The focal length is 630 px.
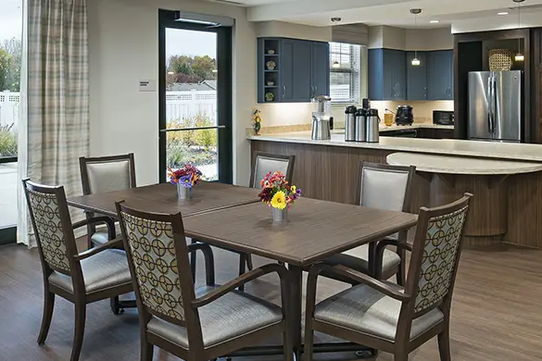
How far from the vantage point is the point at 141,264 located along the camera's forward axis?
2678 mm

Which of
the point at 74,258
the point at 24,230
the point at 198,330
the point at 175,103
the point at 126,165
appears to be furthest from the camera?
the point at 175,103

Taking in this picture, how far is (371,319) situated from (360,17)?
555 centimetres

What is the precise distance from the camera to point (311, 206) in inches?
148

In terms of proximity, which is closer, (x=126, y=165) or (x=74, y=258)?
(x=74, y=258)

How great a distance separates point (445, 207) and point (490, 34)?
7.26 meters

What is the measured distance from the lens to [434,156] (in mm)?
6014

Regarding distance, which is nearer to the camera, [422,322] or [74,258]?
[422,322]

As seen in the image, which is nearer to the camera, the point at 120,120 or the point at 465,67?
the point at 120,120

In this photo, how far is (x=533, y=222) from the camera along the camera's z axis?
17.9ft

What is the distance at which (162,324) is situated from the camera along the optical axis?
2737mm

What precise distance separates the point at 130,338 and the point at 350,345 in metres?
1.28

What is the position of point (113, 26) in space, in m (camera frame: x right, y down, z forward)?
(-1.61, -1.58, 6.63)

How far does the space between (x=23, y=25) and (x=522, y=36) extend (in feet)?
21.1

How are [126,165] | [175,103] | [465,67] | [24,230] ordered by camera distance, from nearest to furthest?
[126,165] < [24,230] < [175,103] < [465,67]

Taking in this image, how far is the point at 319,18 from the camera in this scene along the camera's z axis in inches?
302

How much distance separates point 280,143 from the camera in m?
7.91

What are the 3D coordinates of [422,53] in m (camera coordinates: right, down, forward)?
(2.58, -2.17, 10.62)

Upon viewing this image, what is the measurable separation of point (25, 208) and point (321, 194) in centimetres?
325

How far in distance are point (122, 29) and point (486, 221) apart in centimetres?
416

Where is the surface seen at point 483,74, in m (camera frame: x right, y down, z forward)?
(3.08, -1.54, 8.96)

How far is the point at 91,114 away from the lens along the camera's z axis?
6.48 m

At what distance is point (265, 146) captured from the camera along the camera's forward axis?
26.3ft
